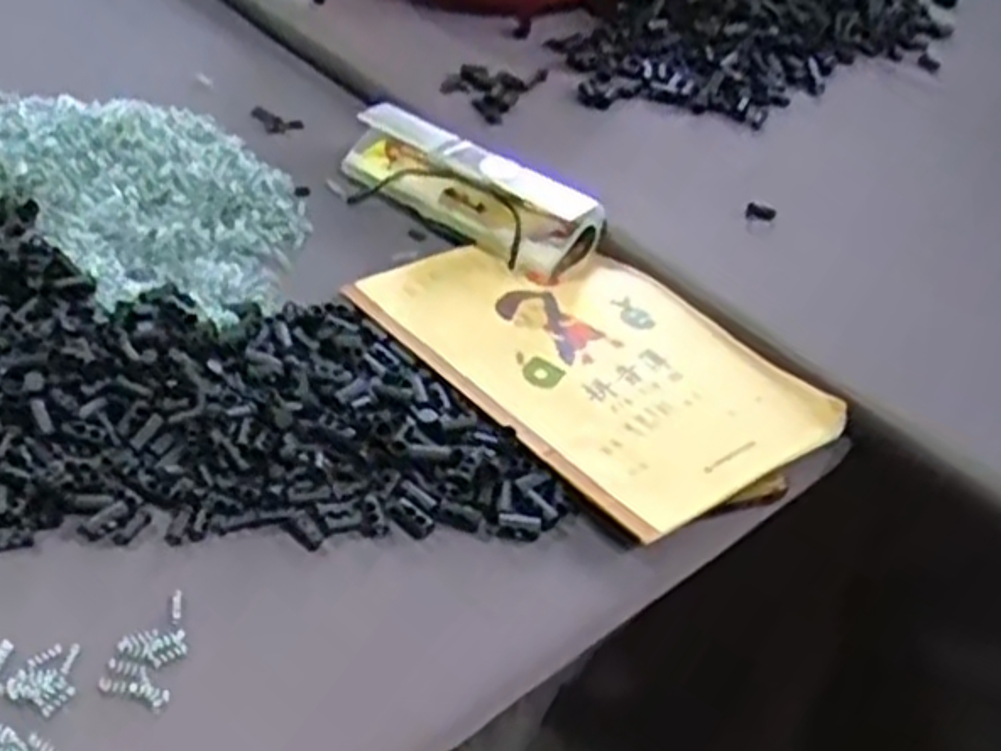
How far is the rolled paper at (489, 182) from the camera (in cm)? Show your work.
Edges: (358, 140), (594, 251)
Physical span ≈ 14.4 cm
Apparent span = √((594 − 358)² + (251 − 140)²) = 261 px
Focal length ≈ 1090 px
Distance from the camera = focal length × physical span / apparent span = 1090 × 14.4 / 261 = 60.1 cm
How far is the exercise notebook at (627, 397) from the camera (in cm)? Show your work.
Edges: (344, 289), (846, 422)
Physical span ≈ 25.1 cm
Apparent span = √((846 − 344)² + (422 − 289)²) = 519 px
Distance from the camera = focal length × physical span / apparent span = 1090 × 25.1 / 519 = 52.7 cm
